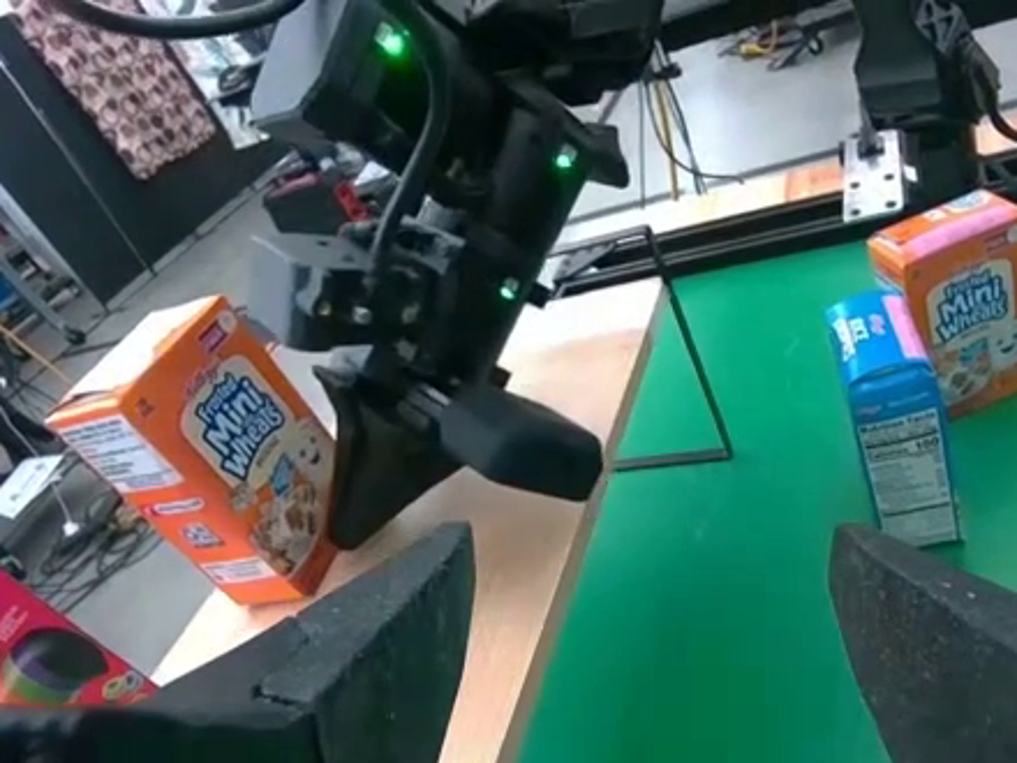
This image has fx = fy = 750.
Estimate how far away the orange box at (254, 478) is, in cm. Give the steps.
Actual size: about 12.8 cm
Edges: (119, 343), (331, 556)
Apparent size = sqrt((331 - 119)^2 + (556 - 343)^2) = 301 px
Depth = focal length * actual size / apparent size = 750 * 12.8 / 301 = 31.9 cm
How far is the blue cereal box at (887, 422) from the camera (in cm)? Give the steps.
Actual size: about 3.9 cm
Edges: (856, 430), (943, 409)
Apparent size = sqrt((943 - 856)^2 + (430 - 409)^2) = 89 px
Depth = focal length * actual size / apparent size = 750 * 3.9 / 89 = 32.9 cm
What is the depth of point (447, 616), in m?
0.092
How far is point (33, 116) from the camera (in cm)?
459.1
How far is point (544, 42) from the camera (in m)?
0.283
